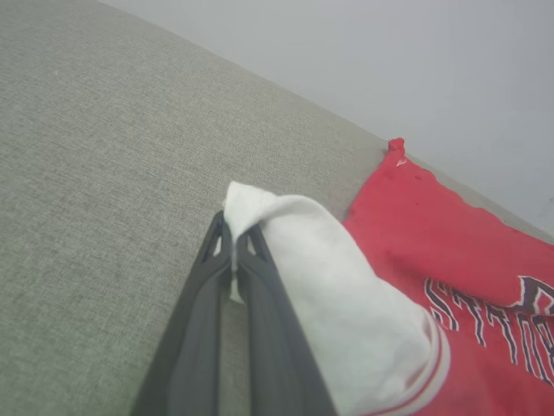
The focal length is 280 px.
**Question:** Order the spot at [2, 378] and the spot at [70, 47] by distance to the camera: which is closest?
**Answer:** Going with the spot at [2, 378].

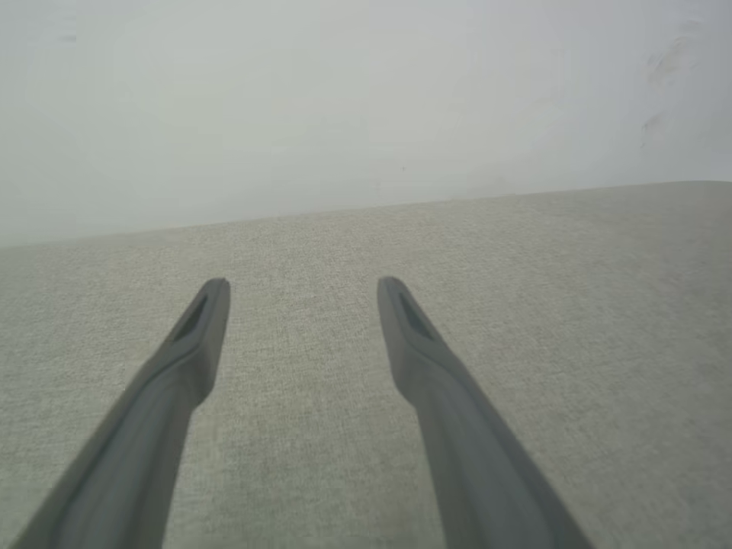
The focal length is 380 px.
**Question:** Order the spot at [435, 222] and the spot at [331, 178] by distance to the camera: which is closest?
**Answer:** Going with the spot at [435, 222].

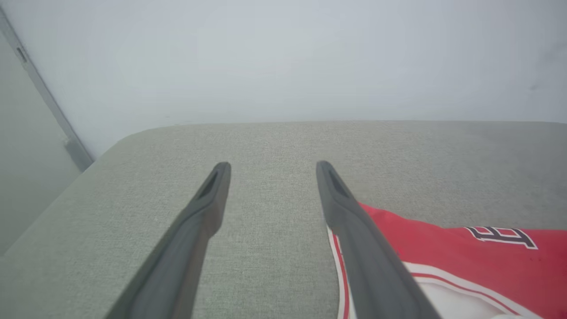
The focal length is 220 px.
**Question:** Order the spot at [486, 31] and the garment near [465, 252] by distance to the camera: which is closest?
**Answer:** Going with the garment near [465, 252].

